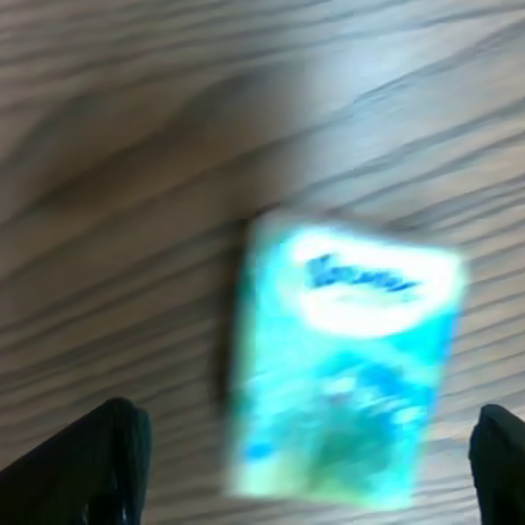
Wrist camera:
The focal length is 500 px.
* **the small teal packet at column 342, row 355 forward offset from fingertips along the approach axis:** 28 mm
